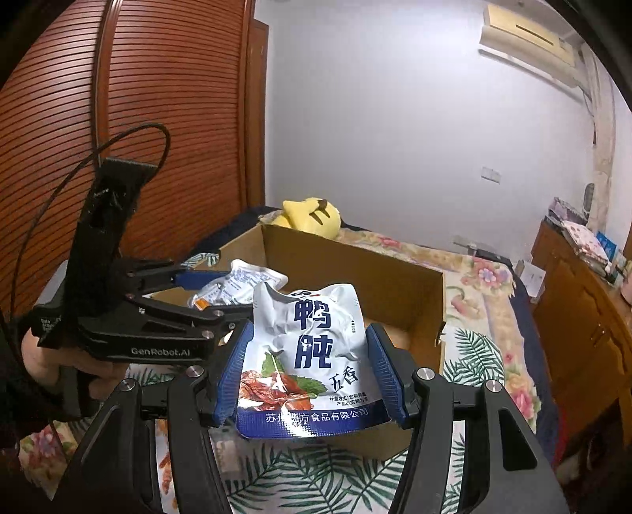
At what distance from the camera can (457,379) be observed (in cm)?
28.9

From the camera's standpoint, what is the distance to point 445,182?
1.626 meters

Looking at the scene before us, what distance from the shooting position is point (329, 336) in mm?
109

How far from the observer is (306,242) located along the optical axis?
0.391m

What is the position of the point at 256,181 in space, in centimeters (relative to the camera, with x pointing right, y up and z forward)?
(-48.3, 73.9, 209.7)

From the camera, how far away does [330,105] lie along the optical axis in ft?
5.585

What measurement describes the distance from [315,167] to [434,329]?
202.3 cm

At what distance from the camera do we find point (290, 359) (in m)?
0.101

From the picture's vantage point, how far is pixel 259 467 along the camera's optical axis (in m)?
0.192

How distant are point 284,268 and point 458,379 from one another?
1.156ft

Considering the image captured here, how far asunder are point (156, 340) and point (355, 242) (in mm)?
1175

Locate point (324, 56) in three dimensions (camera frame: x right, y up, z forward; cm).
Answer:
(12.2, 170.7, 148.0)

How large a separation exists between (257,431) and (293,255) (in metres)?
0.343

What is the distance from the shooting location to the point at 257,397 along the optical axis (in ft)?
0.299

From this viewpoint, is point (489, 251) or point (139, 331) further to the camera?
point (489, 251)

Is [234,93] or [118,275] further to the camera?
[234,93]

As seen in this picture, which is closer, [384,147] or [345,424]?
[345,424]

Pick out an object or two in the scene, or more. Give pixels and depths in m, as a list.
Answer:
- blue-and-white pouch [308,356]: 0.103 m
